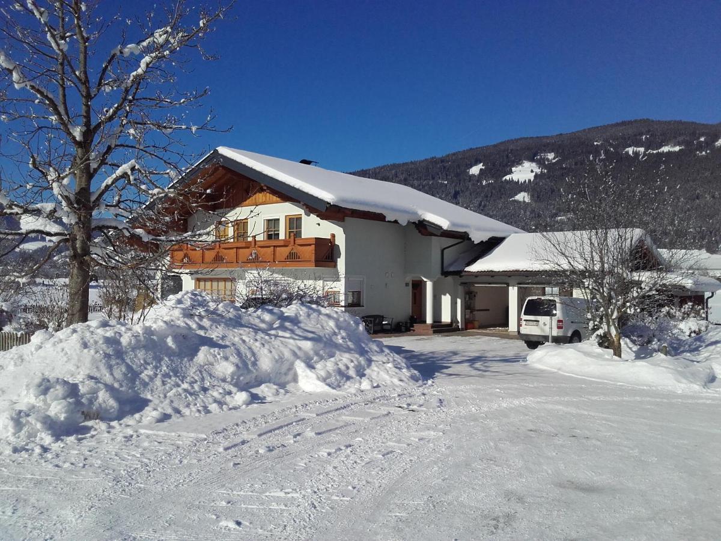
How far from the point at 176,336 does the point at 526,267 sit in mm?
17804

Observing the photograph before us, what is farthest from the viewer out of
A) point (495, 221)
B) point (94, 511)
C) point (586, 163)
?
point (495, 221)

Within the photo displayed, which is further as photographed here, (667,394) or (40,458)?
(667,394)

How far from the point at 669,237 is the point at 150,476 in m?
16.5

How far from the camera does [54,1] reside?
31.4 feet

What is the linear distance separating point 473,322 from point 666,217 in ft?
38.7

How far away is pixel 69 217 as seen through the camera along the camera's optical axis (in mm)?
9289

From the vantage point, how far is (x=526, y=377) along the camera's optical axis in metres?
12.7

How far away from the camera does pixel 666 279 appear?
15.3 m

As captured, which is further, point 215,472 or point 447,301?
point 447,301

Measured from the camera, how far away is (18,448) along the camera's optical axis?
6.17 metres

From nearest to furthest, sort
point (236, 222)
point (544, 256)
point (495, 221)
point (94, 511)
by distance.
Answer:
point (94, 511), point (236, 222), point (544, 256), point (495, 221)

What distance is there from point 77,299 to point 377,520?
725 cm

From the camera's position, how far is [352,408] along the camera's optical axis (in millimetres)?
8719

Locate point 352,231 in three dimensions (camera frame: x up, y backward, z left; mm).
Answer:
(1665, -24812, 343)

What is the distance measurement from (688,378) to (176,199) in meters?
10.8

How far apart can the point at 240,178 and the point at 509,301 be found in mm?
13191

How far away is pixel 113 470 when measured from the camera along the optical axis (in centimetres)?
573

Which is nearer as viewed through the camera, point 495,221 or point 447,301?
point 447,301

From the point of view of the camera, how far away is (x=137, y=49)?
990 centimetres

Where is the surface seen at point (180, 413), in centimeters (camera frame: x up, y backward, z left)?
(-190, -779, 239)

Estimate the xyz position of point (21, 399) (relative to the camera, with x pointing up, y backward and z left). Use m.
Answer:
(-1.52, -6.93, 4.01)

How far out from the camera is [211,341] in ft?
32.0
